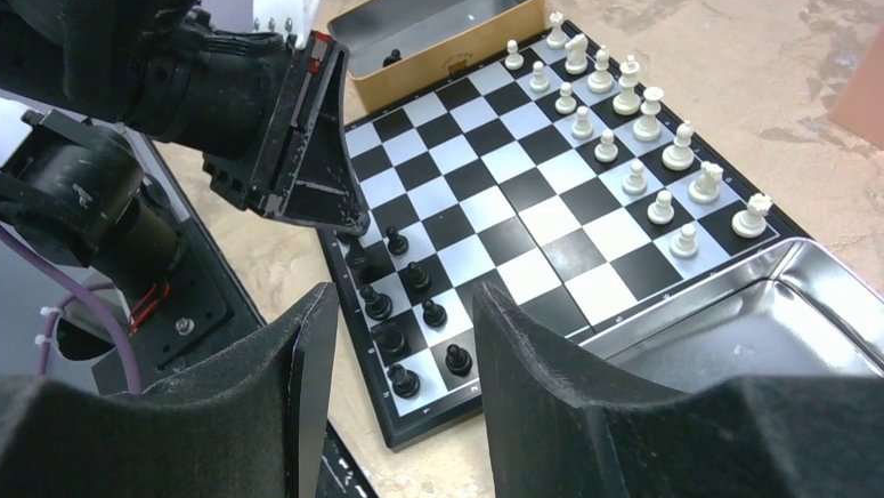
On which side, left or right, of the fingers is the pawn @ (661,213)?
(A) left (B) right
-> B
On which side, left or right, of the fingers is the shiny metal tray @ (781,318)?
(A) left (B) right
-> B
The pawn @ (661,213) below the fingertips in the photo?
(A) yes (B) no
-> B
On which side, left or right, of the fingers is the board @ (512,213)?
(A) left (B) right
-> B
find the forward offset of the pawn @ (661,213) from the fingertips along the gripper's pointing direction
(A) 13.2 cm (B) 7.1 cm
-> A
